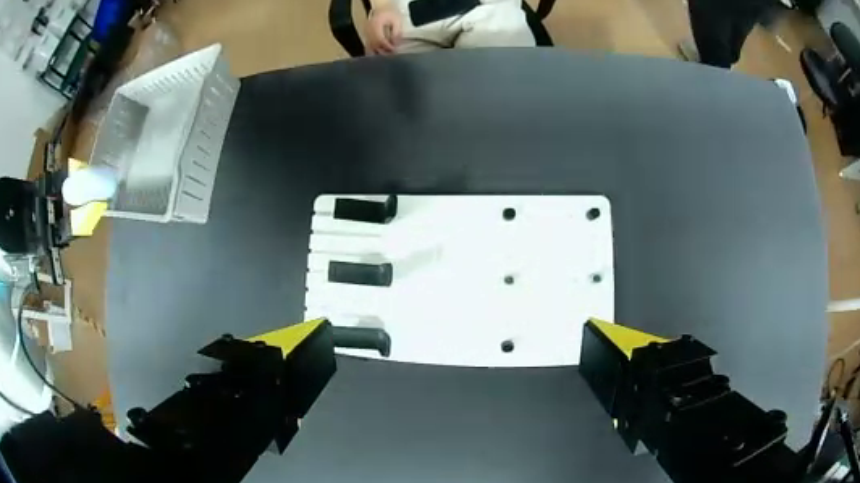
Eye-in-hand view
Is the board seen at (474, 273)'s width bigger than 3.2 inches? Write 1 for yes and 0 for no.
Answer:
1
